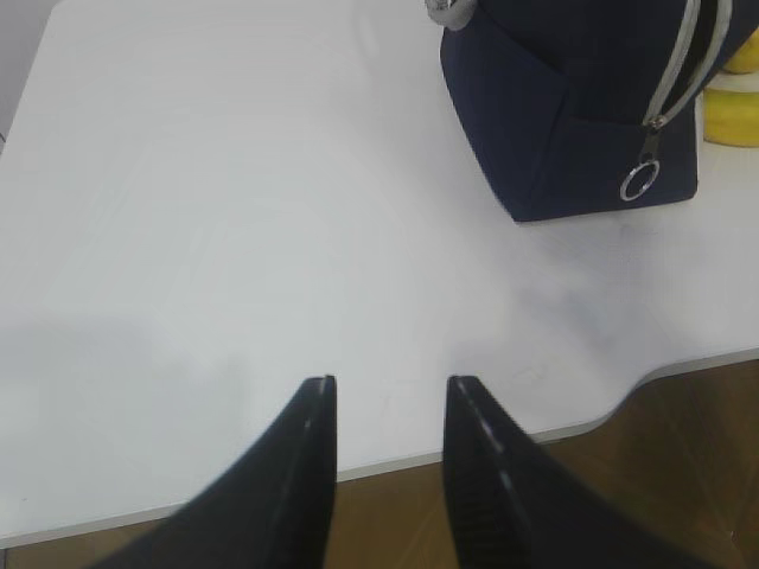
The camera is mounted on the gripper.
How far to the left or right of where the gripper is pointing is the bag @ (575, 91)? 10.5 centimetres right.
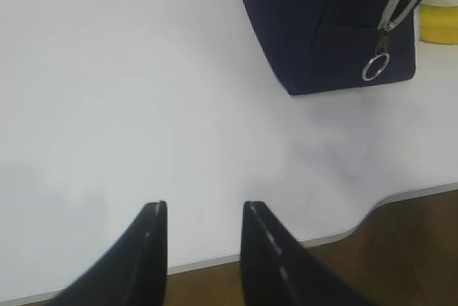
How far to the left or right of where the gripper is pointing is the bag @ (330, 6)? 10.5 centimetres right.
